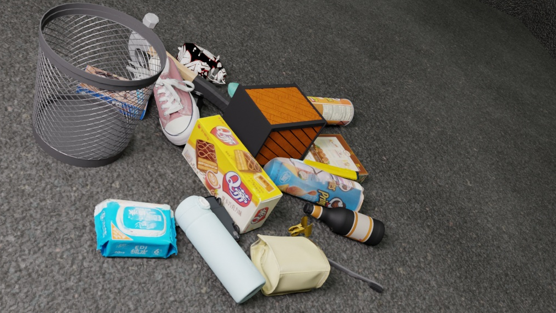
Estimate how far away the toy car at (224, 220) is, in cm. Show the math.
Opposite edges: (209, 195), (239, 241)
True span across the line of sight ≈ 10.5 cm
Span in pixels = sqrt((239 - 209)^2 + (241 - 195)^2) = 55 px
Focal length ≈ 510 px
Distance = focal length * true span / span in pixels = 510 * 10.5 / 55 = 97.4 cm
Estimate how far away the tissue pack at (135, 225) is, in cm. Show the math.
Opposite edges: (95, 228), (175, 228)
True span across the line of sight ≈ 14.0 cm
Span in pixels = 175 - 95 = 80 px
Distance = focal length * true span / span in pixels = 510 * 14.0 / 80 = 89.2 cm
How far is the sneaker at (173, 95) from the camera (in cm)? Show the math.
Opposite edges: (167, 56), (186, 141)
True span across the line of sight ≈ 19.2 cm
Span in pixels = sqrt((186 - 167)^2 + (141 - 56)^2) = 87 px
Distance = focal length * true span / span in pixels = 510 * 19.2 / 87 = 112.6 cm
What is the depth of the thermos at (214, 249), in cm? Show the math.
Opposite edges: (183, 200), (253, 295)
True span across the line of sight ≈ 21.3 cm
Span in pixels = sqrt((253 - 183)^2 + (295 - 200)^2) = 118 px
Distance = focal length * true span / span in pixels = 510 * 21.3 / 118 = 92.1 cm
